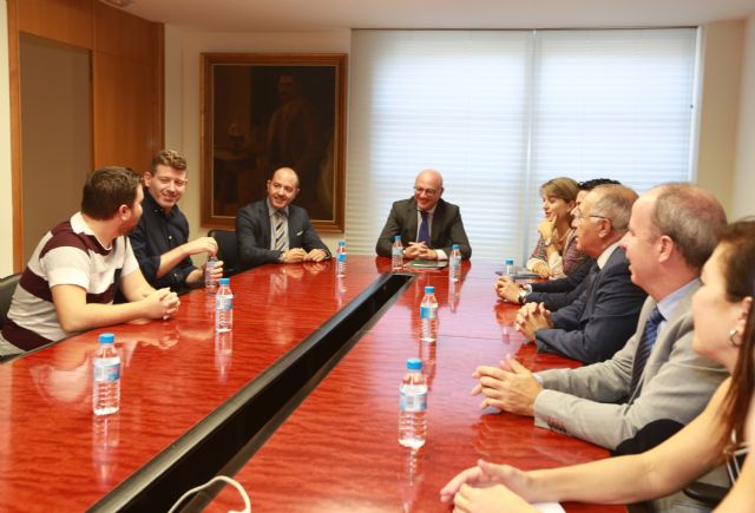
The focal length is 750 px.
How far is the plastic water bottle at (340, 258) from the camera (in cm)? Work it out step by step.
Opposite edges: (340, 240), (340, 277)
Physical size ~ 21.3 cm
Apparent size = 277 - 240 = 37 px
Distance from the camera = focal length * physical size / apparent size = 750 * 21.3 / 37 = 431.8 cm
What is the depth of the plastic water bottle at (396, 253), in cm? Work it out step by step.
Opposite edges: (397, 235), (397, 270)
Physical size ~ 22.5 cm
Apparent size = 270 - 235 = 35 px
Distance from the camera = focal length * physical size / apparent size = 750 * 22.5 / 35 = 482.1 cm
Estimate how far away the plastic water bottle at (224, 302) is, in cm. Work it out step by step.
Opposite edges: (224, 277), (223, 332)
Physical size ~ 20.5 cm
Apparent size = sqrt((224 - 223)**2 + (332 - 277)**2) = 55 px
Distance from the camera = focal length * physical size / apparent size = 750 * 20.5 / 55 = 279.5 cm
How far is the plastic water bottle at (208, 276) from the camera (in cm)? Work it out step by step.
Opposite edges: (211, 255), (211, 292)
Physical size ~ 18.1 cm
Apparent size = 292 - 255 = 37 px
Distance from the camera = focal length * physical size / apparent size = 750 * 18.1 / 37 = 366.9 cm
